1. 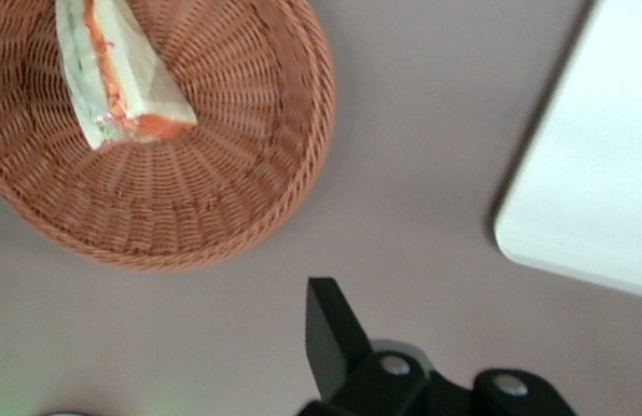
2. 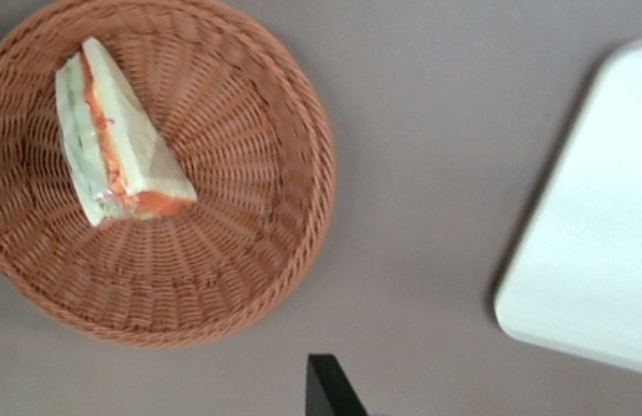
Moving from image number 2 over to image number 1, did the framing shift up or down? down
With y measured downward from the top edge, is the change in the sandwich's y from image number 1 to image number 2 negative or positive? positive
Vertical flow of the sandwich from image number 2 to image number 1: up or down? up
